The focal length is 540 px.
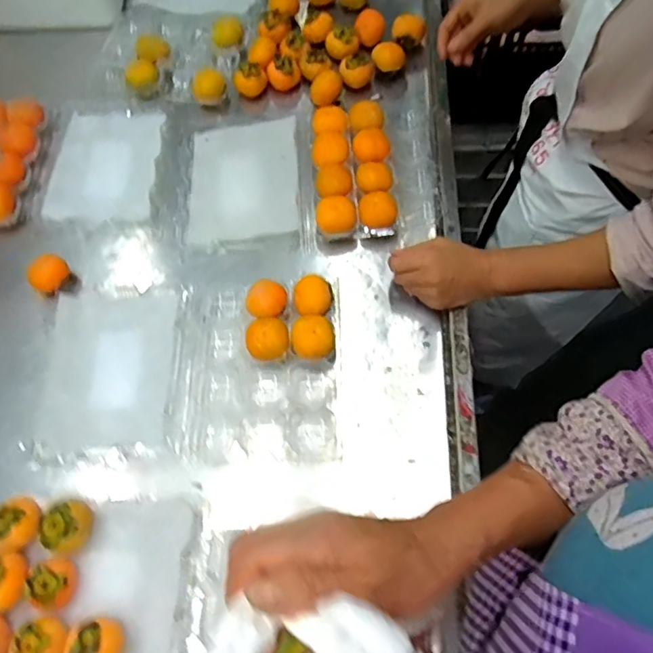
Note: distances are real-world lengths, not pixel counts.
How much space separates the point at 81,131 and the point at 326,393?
0.539m

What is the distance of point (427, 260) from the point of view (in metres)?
0.607

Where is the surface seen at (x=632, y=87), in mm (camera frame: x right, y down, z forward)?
(260, -203, 459)

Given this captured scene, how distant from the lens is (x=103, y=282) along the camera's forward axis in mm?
691

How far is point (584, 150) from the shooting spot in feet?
1.960

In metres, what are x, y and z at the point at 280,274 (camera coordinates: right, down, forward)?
(-0.060, -0.067, 0.700)

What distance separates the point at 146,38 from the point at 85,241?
36.6 cm

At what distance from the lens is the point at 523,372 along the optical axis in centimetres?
96.3

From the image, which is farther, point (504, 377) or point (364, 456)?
point (504, 377)

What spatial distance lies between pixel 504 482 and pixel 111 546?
41.8 cm

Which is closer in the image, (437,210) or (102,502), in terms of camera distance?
(102,502)

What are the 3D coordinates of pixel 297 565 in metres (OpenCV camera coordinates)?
(-0.016, 0.133, 0.301)

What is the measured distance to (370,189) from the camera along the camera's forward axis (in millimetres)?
718

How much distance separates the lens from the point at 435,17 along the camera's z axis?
35.63 inches

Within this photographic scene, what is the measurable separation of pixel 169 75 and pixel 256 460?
61.1cm

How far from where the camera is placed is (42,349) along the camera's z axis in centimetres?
66.1

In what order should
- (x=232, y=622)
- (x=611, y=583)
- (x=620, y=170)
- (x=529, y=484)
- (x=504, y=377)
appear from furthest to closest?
(x=504, y=377) > (x=620, y=170) > (x=529, y=484) > (x=232, y=622) > (x=611, y=583)

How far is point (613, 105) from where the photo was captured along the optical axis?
489 mm

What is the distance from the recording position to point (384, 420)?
609 millimetres

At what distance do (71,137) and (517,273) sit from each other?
0.650 m

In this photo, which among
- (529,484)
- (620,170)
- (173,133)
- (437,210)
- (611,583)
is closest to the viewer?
(611,583)

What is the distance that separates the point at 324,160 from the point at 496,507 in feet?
1.812

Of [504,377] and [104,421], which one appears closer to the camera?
[104,421]
